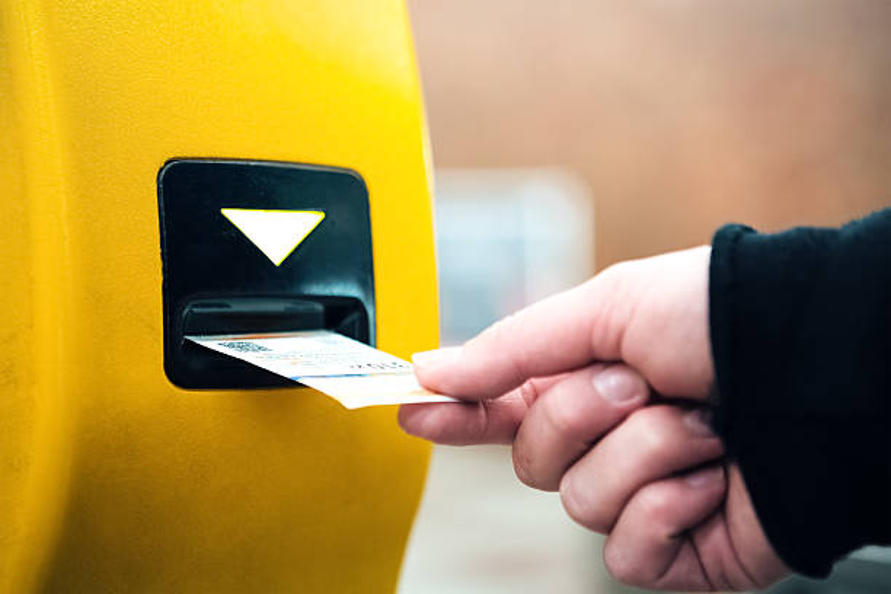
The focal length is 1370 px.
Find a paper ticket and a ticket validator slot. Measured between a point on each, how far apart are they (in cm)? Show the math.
Paper ticket: at (329, 366), depth ≈ 36.1 cm
Ticket validator slot: at (259, 261), depth ≈ 38.0 cm
Gap across the image ≈ 3.5 cm
Depth gap = 38.0 - 36.1 = 1.9 cm
Distance = √(gap across the image² + depth gap²) = √(3.5² + 1.9²) = 4.0 cm
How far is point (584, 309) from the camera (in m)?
0.36
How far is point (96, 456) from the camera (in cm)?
35.4
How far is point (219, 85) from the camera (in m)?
0.37
